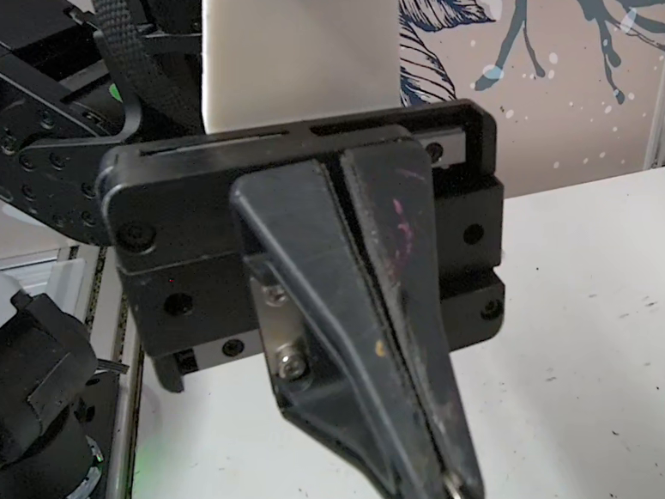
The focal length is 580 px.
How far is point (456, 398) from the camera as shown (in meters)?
0.102

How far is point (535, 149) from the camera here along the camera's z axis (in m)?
0.784

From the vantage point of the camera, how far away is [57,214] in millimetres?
259

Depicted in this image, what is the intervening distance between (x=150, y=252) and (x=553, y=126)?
736mm

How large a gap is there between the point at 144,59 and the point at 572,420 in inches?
16.10

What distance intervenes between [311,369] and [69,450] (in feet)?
1.195

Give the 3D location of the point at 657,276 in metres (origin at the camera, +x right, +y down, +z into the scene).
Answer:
(0.359, 0.030, 0.579)

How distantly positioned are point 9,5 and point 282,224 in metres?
0.208

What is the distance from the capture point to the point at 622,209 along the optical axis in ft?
2.237

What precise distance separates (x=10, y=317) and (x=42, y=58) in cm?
19.8

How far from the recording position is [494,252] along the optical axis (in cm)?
17.1

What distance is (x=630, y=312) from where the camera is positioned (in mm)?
543

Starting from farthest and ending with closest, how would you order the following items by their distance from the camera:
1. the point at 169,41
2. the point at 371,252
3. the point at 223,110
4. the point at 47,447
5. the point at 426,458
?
the point at 47,447
the point at 169,41
the point at 223,110
the point at 371,252
the point at 426,458

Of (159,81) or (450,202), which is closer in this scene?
(450,202)

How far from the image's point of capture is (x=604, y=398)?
0.471 meters

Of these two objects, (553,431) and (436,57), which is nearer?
(553,431)

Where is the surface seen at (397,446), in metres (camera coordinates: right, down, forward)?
(0.012, 0.031, 0.099)

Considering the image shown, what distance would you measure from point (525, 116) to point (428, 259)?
0.703 metres

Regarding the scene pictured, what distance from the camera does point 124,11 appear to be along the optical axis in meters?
0.206

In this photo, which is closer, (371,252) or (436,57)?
(371,252)

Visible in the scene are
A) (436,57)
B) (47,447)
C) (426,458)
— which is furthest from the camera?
(436,57)

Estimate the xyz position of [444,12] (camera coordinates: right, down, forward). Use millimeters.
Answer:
(135, -264, 673)

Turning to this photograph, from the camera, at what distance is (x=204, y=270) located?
0.505ft
